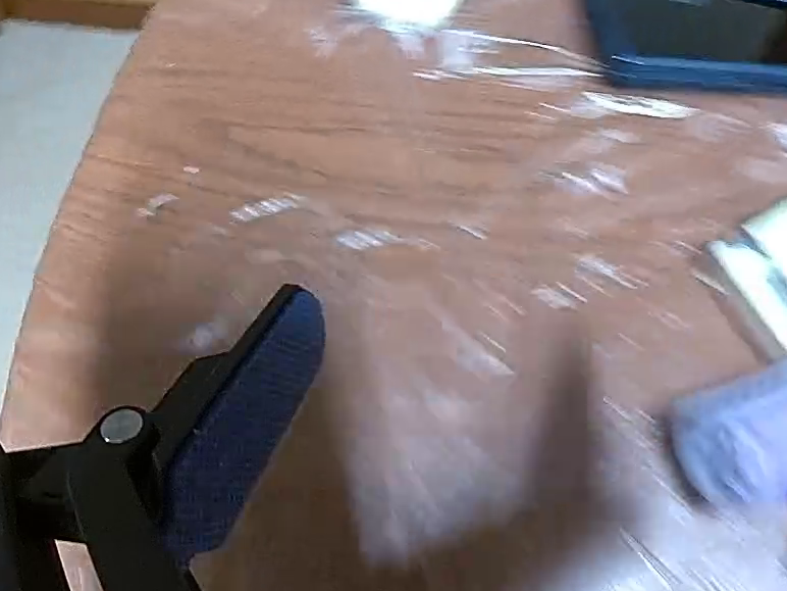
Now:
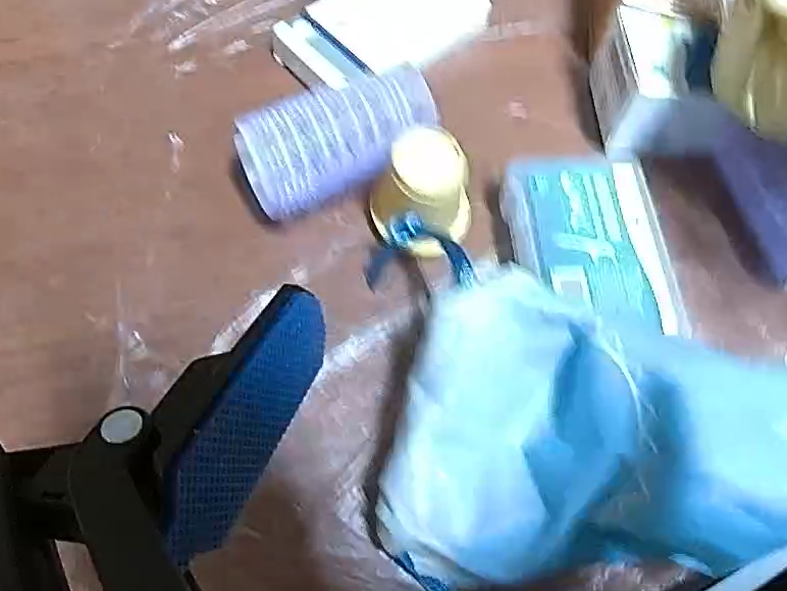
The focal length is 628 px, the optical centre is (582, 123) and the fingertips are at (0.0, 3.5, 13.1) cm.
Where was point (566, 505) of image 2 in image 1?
out of view
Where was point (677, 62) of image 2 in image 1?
out of view
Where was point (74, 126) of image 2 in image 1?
[431, 307]
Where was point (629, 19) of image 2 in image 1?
out of view
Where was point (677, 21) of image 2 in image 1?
out of view
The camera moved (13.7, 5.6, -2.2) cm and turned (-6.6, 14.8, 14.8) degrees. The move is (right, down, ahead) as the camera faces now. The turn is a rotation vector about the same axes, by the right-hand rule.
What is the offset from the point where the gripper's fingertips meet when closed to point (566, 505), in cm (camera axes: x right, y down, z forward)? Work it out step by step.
Match in image 1: out of view, so can't triangulate
Estimated depth ≈ 14.7 cm
Right of the camera ≈ -0.4 cm
Down from the camera ≈ 10.3 cm
From the fingertips = (right, down, depth) - fingertips = (-0.4, 10.3, 14.7) - (0.0, 3.5, 13.1) = (-0.4, 6.8, 1.6) cm
If I closed now, would that point be between the fingertips? no
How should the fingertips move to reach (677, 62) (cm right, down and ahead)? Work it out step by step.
Match in image 1: out of view, so can't triangulate
Estimated depth ≈ 27.6 cm
Right of the camera = (x - centre x) × depth / focal length = (677 - 582) × 27.6 / 628 = 4.2 cm
Down from the camera = (y - centre y) × depth / focal length = (62 - 123) × 27.6 / 628 = -2.7 cm
From the fingertips = (right, down, depth) - fingertips = (4.2, -2.7, 27.6) - (0.0, 3.5, 13.1) = (4.2, -6.2, 14.5) cm
If I closed now, would that point be between the fingertips? no
